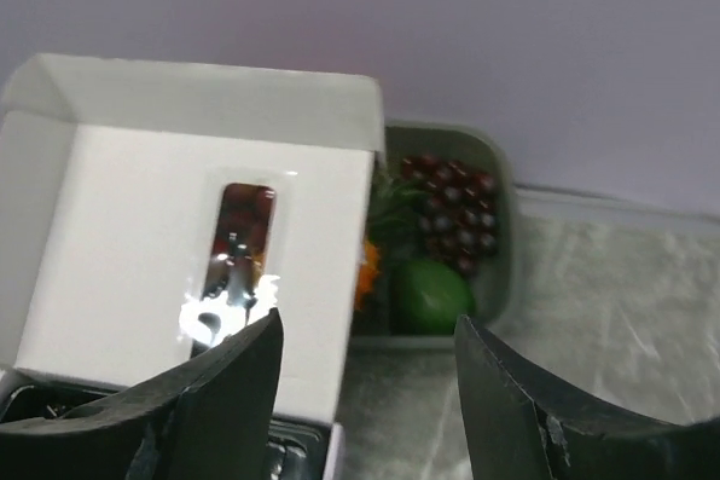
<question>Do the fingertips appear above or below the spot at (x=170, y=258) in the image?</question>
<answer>In the image, the fingertips are below the spot at (x=170, y=258).</answer>
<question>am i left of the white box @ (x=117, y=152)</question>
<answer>no</answer>
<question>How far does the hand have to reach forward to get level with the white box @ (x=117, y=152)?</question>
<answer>Around 0.237 m to go.</answer>
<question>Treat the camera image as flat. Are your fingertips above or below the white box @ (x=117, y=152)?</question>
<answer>The fingertips appear below the white box @ (x=117, y=152) in the camera image.</answer>
